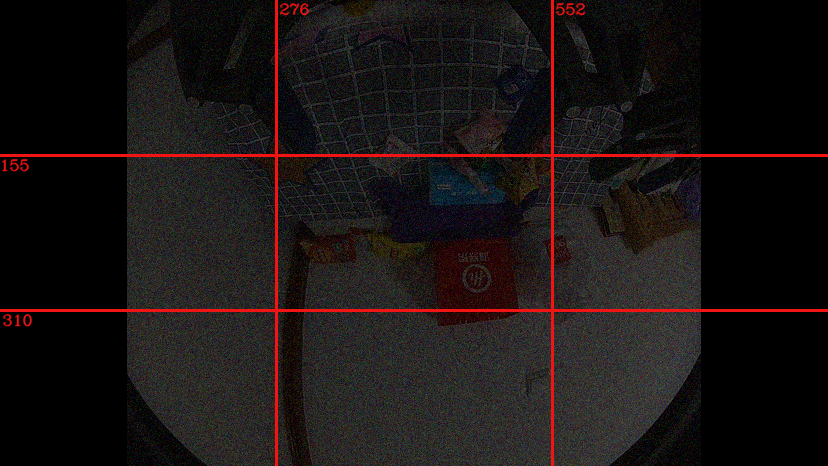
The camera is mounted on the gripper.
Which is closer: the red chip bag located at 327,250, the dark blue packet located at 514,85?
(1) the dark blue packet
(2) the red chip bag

(1)

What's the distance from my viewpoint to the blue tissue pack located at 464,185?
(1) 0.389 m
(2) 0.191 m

(1)

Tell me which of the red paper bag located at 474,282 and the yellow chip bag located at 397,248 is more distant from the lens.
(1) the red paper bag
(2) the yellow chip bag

(2)

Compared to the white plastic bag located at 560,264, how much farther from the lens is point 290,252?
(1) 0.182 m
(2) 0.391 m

(1)

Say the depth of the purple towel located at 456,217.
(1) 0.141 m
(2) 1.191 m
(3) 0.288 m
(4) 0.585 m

(4)

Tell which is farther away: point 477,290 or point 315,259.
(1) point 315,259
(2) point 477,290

(1)

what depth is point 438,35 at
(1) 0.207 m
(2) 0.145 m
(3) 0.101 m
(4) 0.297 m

(1)

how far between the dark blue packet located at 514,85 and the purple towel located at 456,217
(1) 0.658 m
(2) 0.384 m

(2)

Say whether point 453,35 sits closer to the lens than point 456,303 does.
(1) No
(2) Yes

(2)

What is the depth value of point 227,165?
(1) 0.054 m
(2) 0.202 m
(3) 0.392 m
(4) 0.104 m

(3)

